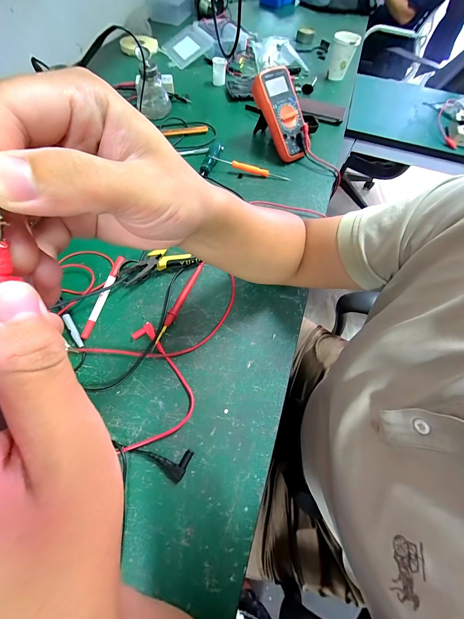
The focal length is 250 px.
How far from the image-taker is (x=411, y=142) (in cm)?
64.1

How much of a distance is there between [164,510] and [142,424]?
8.8 cm

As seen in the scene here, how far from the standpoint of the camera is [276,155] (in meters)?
0.560

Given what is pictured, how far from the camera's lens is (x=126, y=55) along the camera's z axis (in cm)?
73.4

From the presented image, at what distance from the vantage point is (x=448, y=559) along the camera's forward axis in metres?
0.169

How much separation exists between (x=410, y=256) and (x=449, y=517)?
0.203 m

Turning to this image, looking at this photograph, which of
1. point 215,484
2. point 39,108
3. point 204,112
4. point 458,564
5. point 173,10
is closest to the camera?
point 39,108

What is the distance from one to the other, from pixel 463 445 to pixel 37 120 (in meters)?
0.300

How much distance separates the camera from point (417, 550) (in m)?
0.182

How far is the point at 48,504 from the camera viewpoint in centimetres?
6.9

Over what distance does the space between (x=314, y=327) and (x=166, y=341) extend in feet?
1.280

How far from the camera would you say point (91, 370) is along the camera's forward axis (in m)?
0.328

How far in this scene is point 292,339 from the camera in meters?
0.369

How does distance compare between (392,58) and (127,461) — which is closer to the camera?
(127,461)

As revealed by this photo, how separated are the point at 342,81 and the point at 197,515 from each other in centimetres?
111.0

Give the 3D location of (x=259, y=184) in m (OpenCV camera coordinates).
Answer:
(0.056, -0.264, 0.514)

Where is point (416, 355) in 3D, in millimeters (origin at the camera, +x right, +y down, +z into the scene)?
(164, 41, 234)

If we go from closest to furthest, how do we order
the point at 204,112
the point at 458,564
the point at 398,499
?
1. the point at 458,564
2. the point at 398,499
3. the point at 204,112

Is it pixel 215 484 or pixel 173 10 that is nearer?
pixel 215 484

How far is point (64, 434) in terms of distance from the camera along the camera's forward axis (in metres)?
0.077

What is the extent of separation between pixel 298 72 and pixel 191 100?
1.217 feet

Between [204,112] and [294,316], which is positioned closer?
[294,316]

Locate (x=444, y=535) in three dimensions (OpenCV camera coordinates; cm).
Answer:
(13.7, 14.6, 17.7)
